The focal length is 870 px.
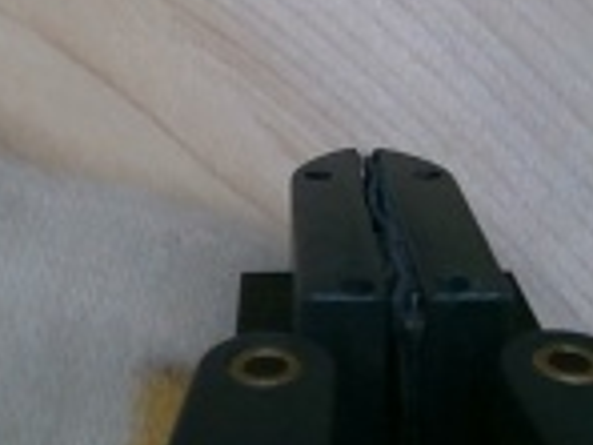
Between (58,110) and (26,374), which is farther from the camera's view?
(58,110)

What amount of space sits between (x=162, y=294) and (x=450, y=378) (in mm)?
35

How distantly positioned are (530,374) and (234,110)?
0.071 metres

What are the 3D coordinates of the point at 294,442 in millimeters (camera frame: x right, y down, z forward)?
(0, 15, 62)

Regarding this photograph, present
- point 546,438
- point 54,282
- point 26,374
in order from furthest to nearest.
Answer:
point 54,282 > point 26,374 > point 546,438

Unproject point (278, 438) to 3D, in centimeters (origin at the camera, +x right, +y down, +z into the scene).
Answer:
(-0.1, 1.5, 6.2)

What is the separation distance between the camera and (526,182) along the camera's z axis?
0.417 feet

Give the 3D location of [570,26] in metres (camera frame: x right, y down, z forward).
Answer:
(0.042, -0.030, 0.133)

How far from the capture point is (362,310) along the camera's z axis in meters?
0.076

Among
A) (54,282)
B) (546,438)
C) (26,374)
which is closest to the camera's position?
(546,438)

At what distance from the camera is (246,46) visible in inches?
5.15

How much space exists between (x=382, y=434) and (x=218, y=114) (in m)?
0.063

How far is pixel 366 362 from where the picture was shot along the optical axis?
0.253 feet

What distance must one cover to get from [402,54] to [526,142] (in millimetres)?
23

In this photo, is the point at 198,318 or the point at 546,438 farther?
the point at 198,318

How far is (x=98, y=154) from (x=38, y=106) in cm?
1.2

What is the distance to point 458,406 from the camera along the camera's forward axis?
0.253 feet

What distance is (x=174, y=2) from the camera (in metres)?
0.132

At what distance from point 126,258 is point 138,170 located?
2.9 cm

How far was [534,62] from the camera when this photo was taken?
131 mm

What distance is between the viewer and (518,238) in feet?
0.411

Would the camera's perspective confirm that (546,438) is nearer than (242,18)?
Yes

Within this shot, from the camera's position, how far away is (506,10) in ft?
0.436
